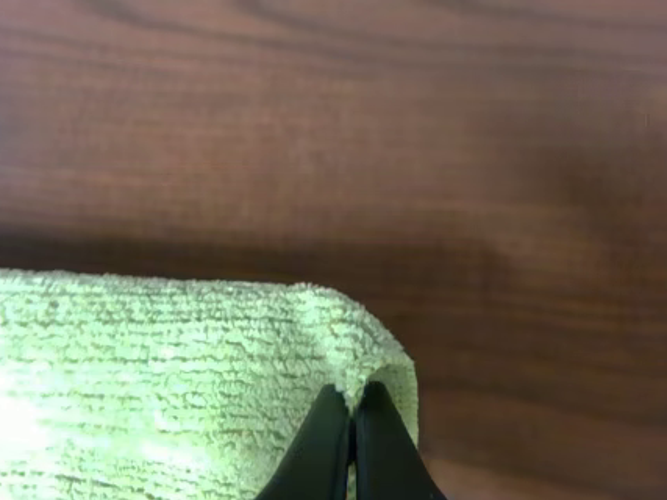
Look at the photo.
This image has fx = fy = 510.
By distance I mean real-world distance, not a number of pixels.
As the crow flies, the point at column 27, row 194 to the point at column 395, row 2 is 197 mm.
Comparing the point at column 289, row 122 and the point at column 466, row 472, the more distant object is the point at column 289, row 122.
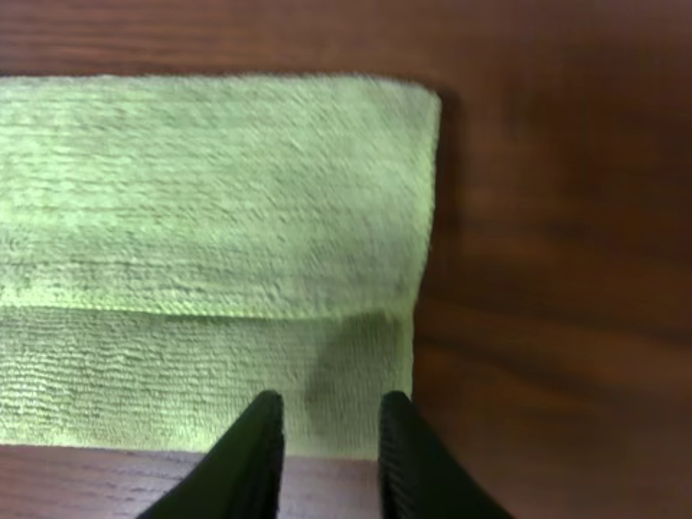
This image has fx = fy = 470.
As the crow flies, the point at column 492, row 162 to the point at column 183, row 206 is 98 mm.
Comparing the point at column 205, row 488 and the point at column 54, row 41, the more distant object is the point at column 54, row 41.
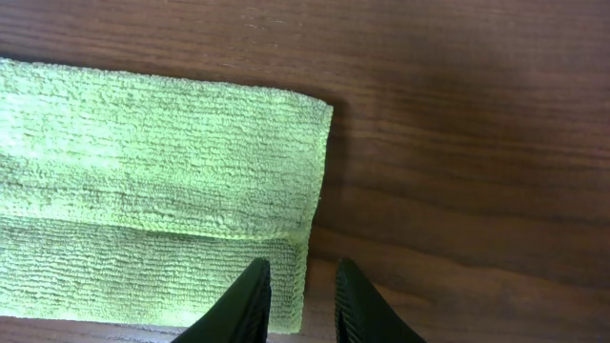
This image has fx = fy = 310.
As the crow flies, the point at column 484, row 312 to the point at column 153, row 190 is 159 mm.
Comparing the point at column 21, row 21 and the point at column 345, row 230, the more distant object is the point at column 21, row 21.
